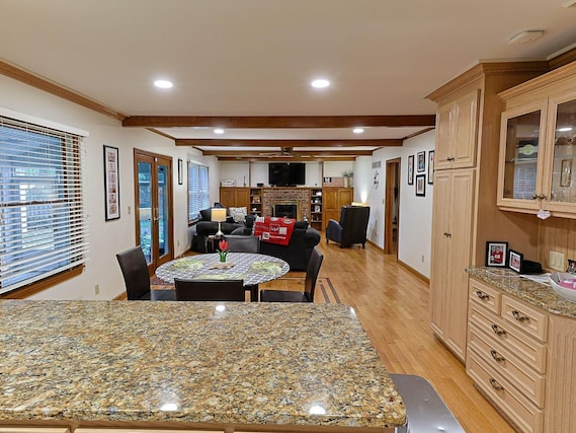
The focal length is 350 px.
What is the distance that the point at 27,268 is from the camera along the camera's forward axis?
2.74 metres

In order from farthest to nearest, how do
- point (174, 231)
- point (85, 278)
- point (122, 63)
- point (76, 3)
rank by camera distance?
1. point (174, 231)
2. point (85, 278)
3. point (122, 63)
4. point (76, 3)

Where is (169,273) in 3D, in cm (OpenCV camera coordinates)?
(-96, 46, 276)

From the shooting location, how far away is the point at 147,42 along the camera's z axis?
2.13 m

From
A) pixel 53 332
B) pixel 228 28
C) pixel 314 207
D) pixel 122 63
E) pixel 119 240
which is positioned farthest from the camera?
pixel 314 207

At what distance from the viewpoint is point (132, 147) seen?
4.71m

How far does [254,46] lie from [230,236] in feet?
7.41

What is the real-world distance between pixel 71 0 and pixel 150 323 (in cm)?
159

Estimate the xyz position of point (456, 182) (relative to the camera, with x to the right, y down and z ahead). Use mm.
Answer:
(1389, -286, 2938)

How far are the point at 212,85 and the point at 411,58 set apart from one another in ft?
5.46

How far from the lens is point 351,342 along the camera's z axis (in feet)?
4.03

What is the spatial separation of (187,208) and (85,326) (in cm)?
626

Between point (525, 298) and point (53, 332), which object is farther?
point (525, 298)

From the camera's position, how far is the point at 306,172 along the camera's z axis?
11105 millimetres

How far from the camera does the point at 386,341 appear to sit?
332 cm

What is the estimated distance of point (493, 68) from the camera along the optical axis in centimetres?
255

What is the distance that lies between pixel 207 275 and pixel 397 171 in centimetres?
593

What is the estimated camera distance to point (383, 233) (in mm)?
7762

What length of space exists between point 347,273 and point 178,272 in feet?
12.1

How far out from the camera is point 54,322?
4.37ft

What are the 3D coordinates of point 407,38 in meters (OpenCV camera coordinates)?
(0.72, -1.07, 2.12)

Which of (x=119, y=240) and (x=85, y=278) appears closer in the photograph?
(x=85, y=278)

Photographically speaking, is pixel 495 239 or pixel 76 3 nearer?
pixel 76 3
